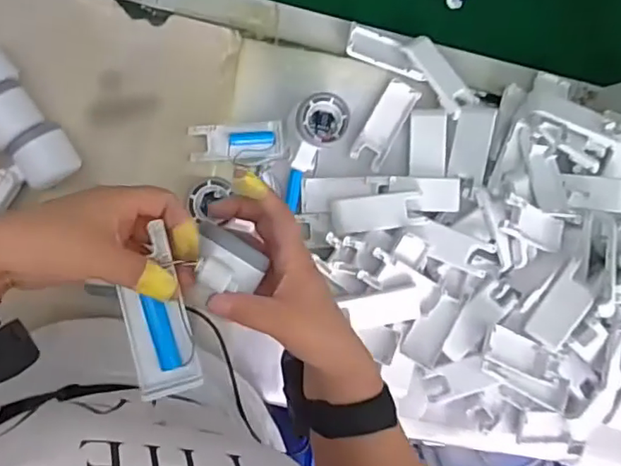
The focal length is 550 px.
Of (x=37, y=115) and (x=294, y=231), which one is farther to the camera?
(x=37, y=115)

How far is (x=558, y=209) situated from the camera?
0.654 metres

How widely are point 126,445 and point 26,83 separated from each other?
43.9cm

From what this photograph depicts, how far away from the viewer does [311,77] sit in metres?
0.627

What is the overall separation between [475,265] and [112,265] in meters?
0.469

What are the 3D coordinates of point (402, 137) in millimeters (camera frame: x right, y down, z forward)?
(100, -112, 661)

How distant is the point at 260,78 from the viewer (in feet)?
1.990

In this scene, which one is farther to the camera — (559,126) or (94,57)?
(559,126)

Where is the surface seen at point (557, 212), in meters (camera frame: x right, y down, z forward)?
(0.253, -0.025, 0.650)

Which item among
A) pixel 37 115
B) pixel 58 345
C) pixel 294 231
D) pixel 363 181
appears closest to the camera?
pixel 294 231

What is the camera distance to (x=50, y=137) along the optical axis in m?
0.512

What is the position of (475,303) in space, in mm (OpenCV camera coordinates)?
(173, 74, 664)

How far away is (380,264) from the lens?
625 mm

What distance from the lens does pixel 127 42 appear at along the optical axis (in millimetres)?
567

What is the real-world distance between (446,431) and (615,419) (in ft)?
0.661

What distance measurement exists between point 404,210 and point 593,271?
0.689 feet

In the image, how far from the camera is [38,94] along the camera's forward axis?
1.781 feet

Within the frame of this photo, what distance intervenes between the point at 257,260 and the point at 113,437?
0.169 meters

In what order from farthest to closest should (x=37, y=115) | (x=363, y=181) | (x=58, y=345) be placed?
(x=363, y=181) > (x=37, y=115) > (x=58, y=345)

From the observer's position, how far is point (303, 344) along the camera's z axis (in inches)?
15.08

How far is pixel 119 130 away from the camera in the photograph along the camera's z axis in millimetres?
566

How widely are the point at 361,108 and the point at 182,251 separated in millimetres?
359

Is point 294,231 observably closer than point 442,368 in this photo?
Yes
